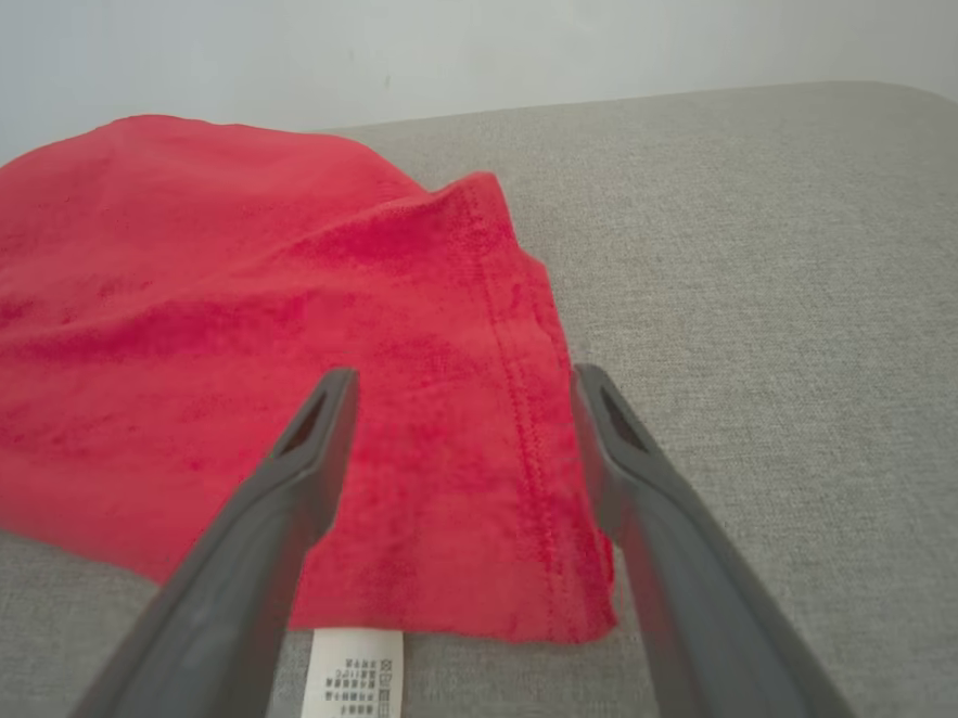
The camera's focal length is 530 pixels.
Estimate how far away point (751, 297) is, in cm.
20.9
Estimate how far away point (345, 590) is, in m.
0.143
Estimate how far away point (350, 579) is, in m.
0.145
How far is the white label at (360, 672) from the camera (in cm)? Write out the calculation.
Physical span: about 2.5 cm
Endpoints: (306, 672), (404, 672)
Span in the image = 404 - 306 = 98 px
Distance = focal length * physical span / span in the image = 530 * 2.5 / 98 = 13.5 cm
